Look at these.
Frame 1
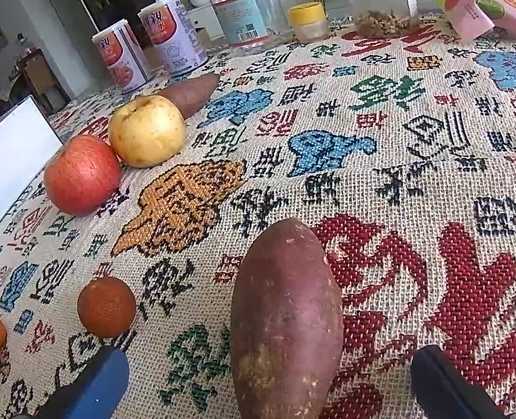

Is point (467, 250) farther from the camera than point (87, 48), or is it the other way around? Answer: point (87, 48)
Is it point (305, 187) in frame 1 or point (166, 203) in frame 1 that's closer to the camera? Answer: point (305, 187) in frame 1
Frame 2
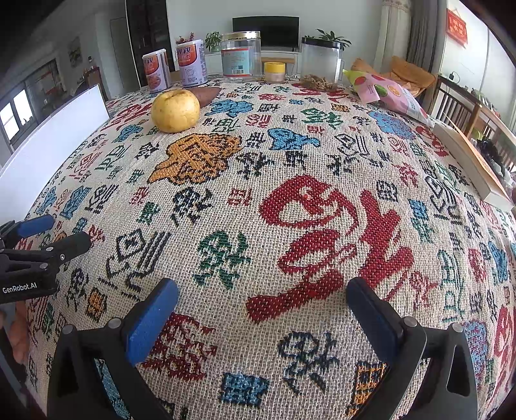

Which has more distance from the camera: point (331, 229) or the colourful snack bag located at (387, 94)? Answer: the colourful snack bag located at (387, 94)
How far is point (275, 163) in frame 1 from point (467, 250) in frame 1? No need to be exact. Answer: 5in
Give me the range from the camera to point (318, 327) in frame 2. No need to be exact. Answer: 4in
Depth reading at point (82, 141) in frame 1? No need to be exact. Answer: 10in
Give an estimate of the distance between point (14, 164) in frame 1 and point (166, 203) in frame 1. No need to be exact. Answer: 13in
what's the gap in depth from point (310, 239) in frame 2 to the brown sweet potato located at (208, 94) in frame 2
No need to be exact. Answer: 5in
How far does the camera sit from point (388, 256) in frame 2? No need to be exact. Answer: 5in
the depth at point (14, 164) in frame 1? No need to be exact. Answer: 16in
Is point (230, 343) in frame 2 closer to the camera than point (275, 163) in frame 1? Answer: yes
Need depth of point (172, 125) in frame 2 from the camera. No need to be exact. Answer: 8in
